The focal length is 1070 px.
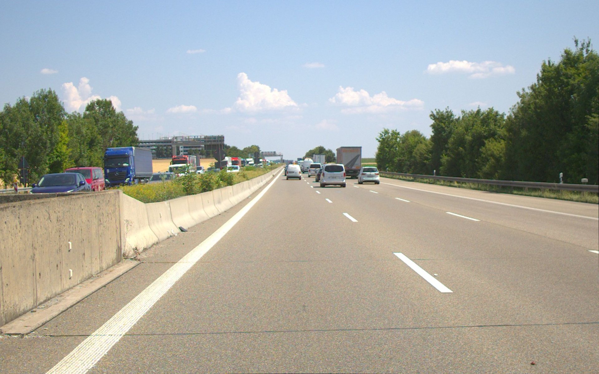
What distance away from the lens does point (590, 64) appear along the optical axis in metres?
67.5

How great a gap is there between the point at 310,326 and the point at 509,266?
7270 mm

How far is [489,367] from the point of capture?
832 cm

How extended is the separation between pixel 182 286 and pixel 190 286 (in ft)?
0.38

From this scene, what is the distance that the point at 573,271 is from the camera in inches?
635

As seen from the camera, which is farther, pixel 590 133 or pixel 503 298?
pixel 590 133

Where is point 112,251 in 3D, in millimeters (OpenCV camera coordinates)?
(-2649, 980, 15331)

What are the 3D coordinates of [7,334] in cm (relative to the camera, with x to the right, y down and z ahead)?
(-262, 136, 963)

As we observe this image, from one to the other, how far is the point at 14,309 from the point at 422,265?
8424 mm

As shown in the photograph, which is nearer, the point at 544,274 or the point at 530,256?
the point at 544,274

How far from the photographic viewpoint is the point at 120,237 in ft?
52.5

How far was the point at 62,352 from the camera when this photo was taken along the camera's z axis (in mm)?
8973

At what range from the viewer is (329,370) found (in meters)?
8.22

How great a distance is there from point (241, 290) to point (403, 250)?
715cm

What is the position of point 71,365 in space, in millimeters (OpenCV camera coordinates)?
(-1761, 1413, 8318)

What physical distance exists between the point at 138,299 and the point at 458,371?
5.40 meters

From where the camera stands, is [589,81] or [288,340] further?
[589,81]

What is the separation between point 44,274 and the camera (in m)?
11.3

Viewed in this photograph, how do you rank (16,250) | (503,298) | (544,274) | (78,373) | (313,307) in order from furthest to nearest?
(544,274), (503,298), (313,307), (16,250), (78,373)

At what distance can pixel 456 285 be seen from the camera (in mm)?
14178

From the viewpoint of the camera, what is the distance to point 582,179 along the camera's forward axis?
202 feet

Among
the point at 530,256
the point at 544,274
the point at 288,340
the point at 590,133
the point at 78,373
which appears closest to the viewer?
the point at 78,373

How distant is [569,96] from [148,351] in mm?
62171
